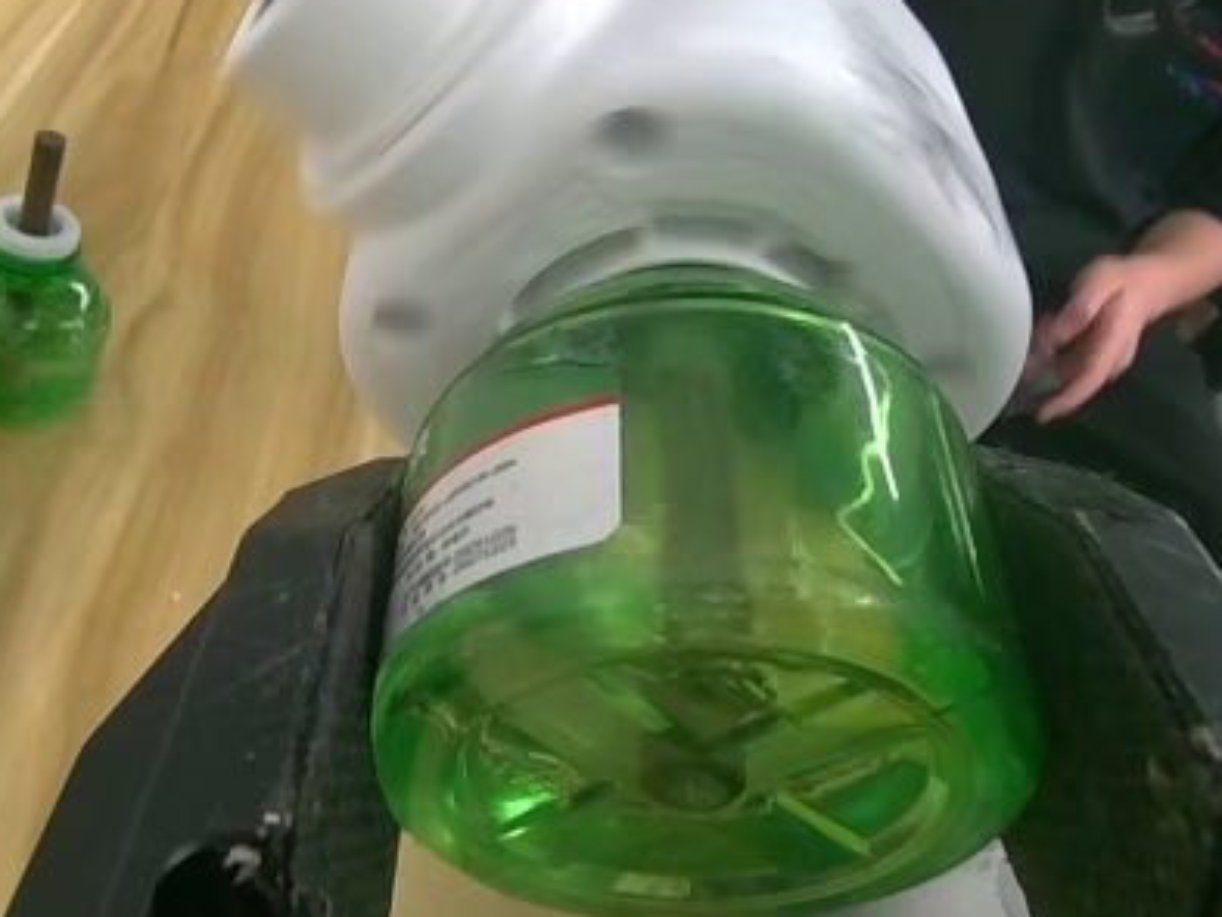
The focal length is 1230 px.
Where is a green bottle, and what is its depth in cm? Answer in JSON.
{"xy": [707, 595], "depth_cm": 6.4}
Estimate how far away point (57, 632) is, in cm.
27.4
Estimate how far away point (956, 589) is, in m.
0.070
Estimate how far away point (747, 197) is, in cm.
9.0
